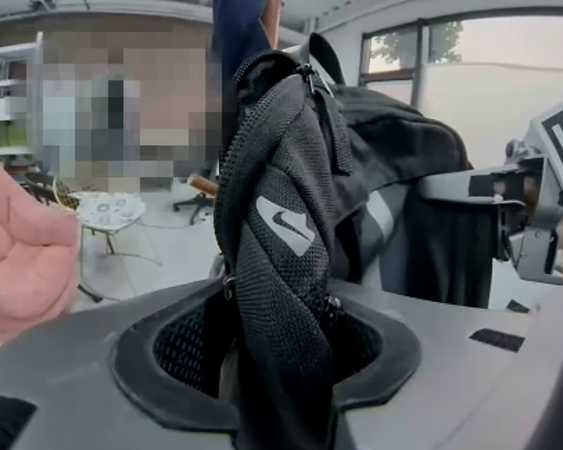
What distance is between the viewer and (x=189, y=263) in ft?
4.884

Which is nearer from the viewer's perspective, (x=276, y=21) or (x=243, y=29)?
(x=243, y=29)

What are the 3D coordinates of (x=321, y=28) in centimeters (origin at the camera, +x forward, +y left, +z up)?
(231.8, -71.0, 294.2)

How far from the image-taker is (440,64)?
5.392 feet

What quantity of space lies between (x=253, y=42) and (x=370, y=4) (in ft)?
9.986

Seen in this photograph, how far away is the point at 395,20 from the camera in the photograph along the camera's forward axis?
1656 mm

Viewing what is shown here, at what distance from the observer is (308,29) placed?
242.3 cm

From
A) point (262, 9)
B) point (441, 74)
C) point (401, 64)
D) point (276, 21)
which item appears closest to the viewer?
point (262, 9)

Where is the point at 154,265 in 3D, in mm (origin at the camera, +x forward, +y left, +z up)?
(1375, 894, -325)

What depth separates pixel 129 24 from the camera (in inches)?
59.62

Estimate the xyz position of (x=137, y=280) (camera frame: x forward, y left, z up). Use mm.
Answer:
(1216, 919, -407)

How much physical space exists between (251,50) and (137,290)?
1440 mm

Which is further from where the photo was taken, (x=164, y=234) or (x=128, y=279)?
(x=164, y=234)

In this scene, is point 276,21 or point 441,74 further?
point 441,74

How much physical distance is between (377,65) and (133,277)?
3.551 metres

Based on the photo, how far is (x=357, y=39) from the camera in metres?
2.154

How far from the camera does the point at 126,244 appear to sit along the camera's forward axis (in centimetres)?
147.8

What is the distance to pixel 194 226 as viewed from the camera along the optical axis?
194.5 cm

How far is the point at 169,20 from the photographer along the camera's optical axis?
5.677 ft

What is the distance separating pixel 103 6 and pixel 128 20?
409 millimetres

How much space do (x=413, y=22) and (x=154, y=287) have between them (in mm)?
3643

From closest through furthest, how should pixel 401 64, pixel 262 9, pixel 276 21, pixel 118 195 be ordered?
pixel 262 9 → pixel 276 21 → pixel 118 195 → pixel 401 64

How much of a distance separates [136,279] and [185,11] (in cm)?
311.2
